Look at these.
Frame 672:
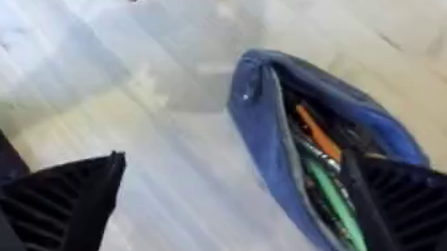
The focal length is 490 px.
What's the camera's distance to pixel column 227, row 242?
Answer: Around 47 cm
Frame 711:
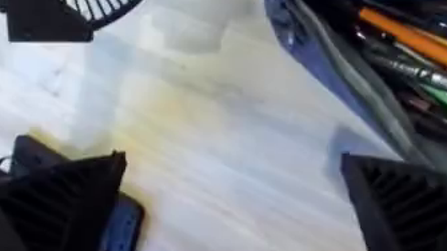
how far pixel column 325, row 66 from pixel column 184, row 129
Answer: Around 19 cm
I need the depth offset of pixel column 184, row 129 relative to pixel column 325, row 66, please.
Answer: Around 15 cm
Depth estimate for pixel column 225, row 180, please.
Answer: Around 45 cm
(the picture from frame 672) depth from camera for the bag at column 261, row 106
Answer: Around 45 cm
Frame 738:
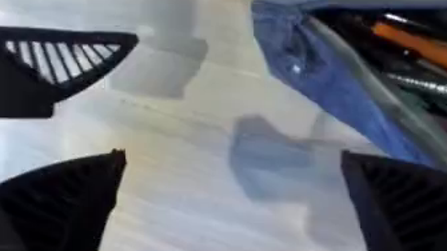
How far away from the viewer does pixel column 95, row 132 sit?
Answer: Around 41 cm
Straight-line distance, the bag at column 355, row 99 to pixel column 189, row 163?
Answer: Around 16 cm
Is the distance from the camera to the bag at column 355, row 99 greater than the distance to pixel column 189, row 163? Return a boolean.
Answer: False
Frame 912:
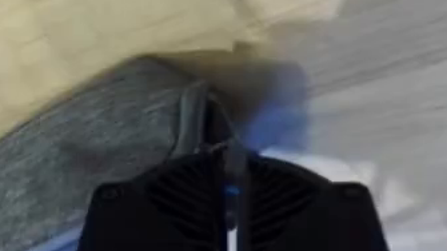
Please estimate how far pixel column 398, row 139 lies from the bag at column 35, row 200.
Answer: Around 18 cm
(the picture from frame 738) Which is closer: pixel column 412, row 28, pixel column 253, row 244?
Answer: Pixel column 412, row 28
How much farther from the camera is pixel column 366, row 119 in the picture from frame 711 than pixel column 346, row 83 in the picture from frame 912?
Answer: 8 cm
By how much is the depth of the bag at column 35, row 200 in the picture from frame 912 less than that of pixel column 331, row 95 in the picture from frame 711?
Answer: 16 cm
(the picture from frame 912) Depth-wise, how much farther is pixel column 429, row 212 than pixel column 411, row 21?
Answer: Around 4 cm
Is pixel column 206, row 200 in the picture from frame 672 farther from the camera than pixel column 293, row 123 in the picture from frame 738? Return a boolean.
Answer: True
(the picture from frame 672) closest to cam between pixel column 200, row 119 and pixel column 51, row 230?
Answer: Pixel column 51, row 230
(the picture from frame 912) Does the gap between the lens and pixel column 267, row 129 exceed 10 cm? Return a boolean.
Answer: True
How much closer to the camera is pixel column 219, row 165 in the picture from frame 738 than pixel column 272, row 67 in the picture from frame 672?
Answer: 7 cm
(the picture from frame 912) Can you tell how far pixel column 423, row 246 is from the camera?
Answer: Around 26 cm
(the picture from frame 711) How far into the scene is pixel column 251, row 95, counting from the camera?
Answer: Around 43 cm
